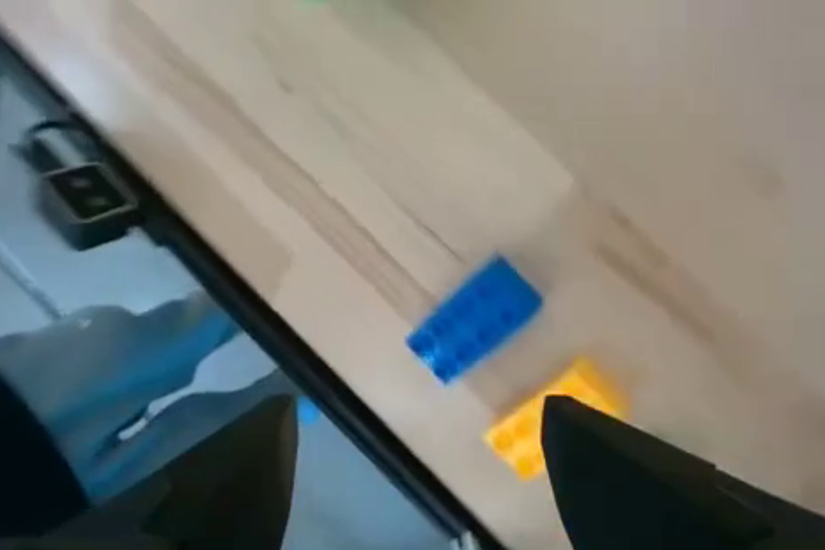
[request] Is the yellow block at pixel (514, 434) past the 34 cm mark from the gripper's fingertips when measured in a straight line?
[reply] No
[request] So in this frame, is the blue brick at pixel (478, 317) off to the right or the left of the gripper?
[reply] right
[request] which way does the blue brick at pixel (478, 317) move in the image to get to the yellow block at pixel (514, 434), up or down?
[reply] down
